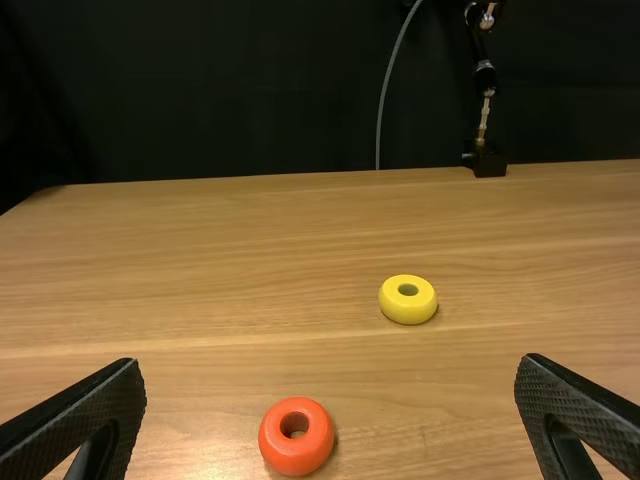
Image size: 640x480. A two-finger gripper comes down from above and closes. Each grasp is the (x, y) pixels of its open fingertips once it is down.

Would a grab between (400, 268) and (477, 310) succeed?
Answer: No

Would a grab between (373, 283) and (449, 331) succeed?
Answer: Yes

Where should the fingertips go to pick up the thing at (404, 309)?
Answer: [[366, 300], [449, 311]]

